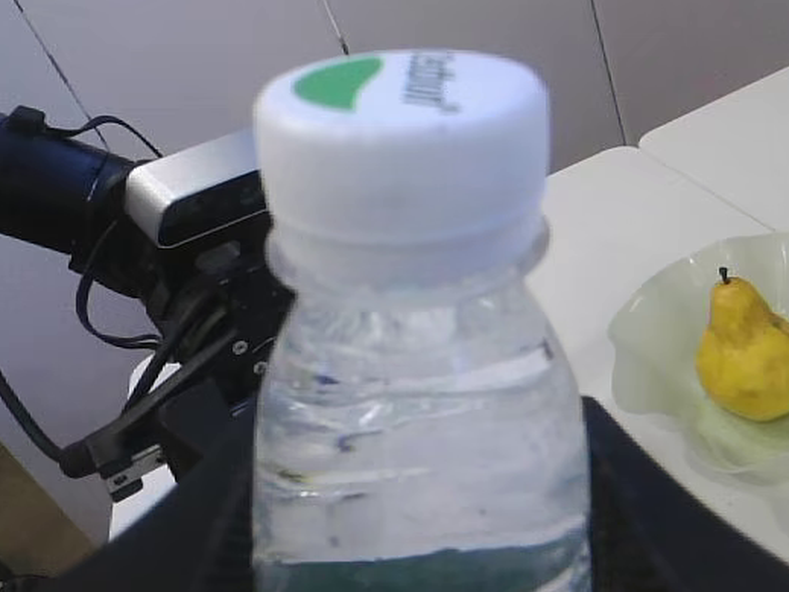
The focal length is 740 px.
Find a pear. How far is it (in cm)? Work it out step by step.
Position in the image: (759, 364)
Endpoints: (710, 396), (779, 317)
Apparent size = sqrt((779 - 710)**2 + (396 - 317)**2) = 105 px
Real size ~ 6.6 cm
Distance from the camera = focal length * real size / apparent size = 740 * 6.6 / 105 = 46.5 cm
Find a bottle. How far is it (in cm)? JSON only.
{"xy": [420, 481], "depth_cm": 8.2}
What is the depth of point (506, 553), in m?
0.082
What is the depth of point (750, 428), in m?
0.480
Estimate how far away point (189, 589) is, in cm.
6.9
